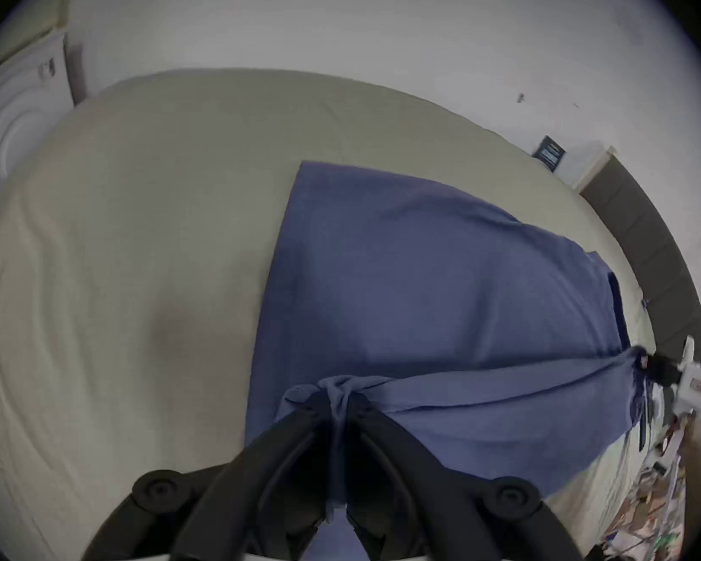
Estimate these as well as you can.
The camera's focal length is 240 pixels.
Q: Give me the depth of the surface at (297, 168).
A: 218mm
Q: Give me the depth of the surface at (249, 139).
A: 231mm
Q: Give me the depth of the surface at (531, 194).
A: 410mm
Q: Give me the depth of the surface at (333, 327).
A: 152mm
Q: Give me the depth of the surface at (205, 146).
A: 210mm
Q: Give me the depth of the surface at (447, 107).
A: 658mm
